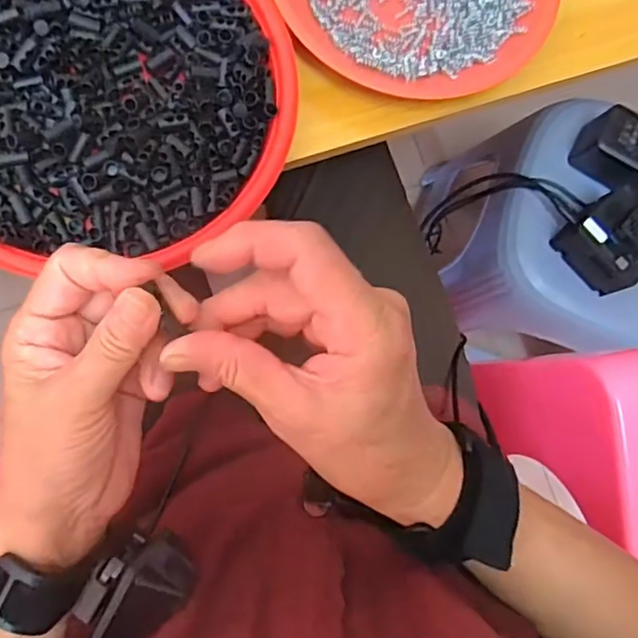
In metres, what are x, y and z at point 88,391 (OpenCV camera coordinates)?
(-0.090, 0.028, 0.218)

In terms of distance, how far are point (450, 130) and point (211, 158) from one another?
0.684m

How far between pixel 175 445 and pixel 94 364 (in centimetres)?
18.8

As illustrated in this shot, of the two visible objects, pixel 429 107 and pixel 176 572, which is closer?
pixel 176 572

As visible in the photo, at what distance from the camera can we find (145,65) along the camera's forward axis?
356 mm

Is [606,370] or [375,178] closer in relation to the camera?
[606,370]

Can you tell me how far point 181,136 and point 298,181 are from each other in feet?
0.548

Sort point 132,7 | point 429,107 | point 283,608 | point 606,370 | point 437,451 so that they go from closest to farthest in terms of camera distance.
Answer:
point 437,451, point 283,608, point 132,7, point 429,107, point 606,370

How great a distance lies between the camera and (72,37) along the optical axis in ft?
1.105

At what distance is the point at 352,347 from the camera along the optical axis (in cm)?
21.5

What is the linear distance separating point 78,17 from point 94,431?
0.259 metres

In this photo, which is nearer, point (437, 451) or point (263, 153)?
point (437, 451)

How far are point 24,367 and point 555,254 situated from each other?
550 mm

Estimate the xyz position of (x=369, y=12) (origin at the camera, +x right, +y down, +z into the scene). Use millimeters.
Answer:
(32, -207, 402)

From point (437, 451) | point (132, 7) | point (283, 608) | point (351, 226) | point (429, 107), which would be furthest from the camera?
point (351, 226)

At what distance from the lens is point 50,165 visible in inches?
12.91

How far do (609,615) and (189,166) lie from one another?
31.1 centimetres

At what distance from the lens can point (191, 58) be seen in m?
0.356

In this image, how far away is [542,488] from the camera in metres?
0.472

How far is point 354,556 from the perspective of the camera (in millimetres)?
308

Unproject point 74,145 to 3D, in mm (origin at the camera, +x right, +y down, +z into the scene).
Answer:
(-144, -102, 329)

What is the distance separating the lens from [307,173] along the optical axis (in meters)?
0.497

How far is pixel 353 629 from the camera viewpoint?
275mm
